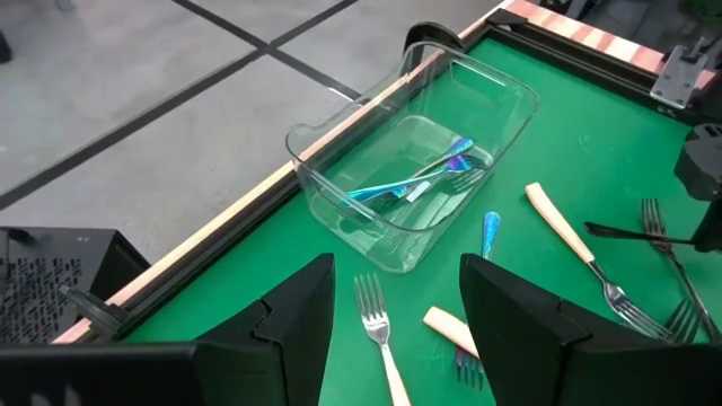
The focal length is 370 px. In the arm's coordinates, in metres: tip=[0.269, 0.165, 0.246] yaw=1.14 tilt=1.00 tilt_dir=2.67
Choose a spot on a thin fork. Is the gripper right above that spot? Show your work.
Thin fork: pixel (369, 297)
Where the gripper would land: below the picture
Error right in the picture ≈ 0.009 m
Error up in the picture ≈ 0.096 m
Picture right, in the arm's axes = (cos(yaw), sin(yaw)) = (cos(1.14), sin(1.14)) = (0.418, 0.909)
Picture up, in the arm's axes = (-sin(yaw), cos(yaw)) = (-0.909, 0.418)
Move = error right × picture right + error up × picture up = 0.009 × (0.418, 0.909) + 0.096 × (-0.909, 0.418) = (-0.084, 0.048) m
New position = tip + move = (0.269, 0.165) + (-0.084, 0.048) = (0.185, 0.213) m
Distance to move = √((-0.084)² + 0.048²) = 0.097 m
Lined up (within 0.02 m)? 0.097 ≥ 0.02, so no
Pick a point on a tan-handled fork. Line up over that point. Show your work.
Tan-handled fork: pixel (621, 303)
Where the gripper would land: below the picture
Error right in the picture ≈ 0.270 m
Error up in the picture ≈ 0.093 m
Picture right, in the arm's axes = (cos(yaw), sin(yaw)) = (cos(1.14), sin(1.14)) = (0.418, 0.909)
Picture up, in the arm's axes = (-sin(yaw), cos(yaw)) = (-0.909, 0.418)
Move = error right × picture right + error up × picture up = 0.270 × (0.418, 0.909) + 0.093 × (-0.909, 0.418) = (0.028, 0.284) m
New position = tip + move = (0.269, 0.165) + (0.028, 0.284) = (0.297, 0.449) m
Distance to move = √(0.028² + 0.284²) = 0.285 m
Lined up before the move (within 0.02 m)? 0.285 ≥ 0.02, so no
